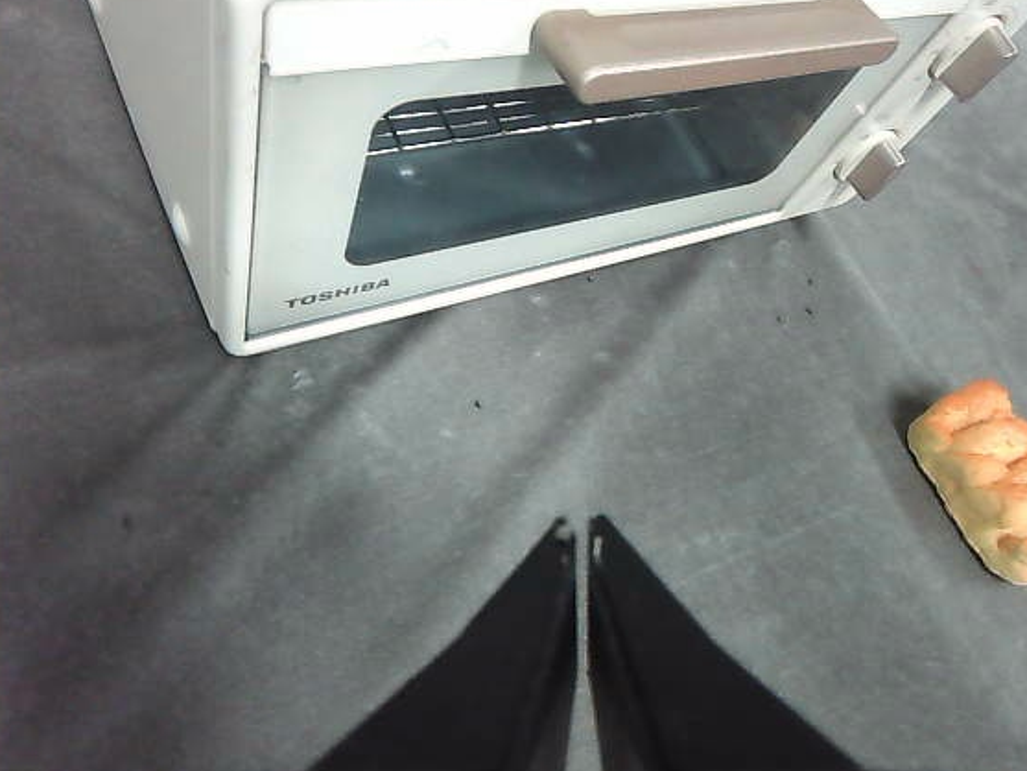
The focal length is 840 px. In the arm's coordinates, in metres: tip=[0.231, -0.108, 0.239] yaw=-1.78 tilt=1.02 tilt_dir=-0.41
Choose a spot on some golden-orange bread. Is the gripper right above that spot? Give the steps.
Golden-orange bread: pixel (1022, 521)
Going straight down, the gripper lands at: (399, 762)
Gap right in the picture ~ 0.280 m
Gap up in the picture ~ 0.113 m
Picture right, in the arm's axes = (cos(yaw), sin(yaw)) = (cos(-1.78), sin(-1.78)) = (-0.208, -0.978)
Picture up, in the arm's axes = (-sin(yaw), cos(yaw)) = (0.978, -0.208)
Move = gap right * picture right + gap up * picture up = 0.280 * (-0.208, -0.978) + 0.113 * (0.978, -0.208) = (0.052, -0.297) m
New position = tip + move = (0.231, -0.108) + (0.052, -0.297) = (0.283, -0.405) m
Length of the move = sqrt(0.052**2 + (-0.297)**2) = 0.302 m
Lined up (within 0.02 m)? 0.302 >= 0.02, so no
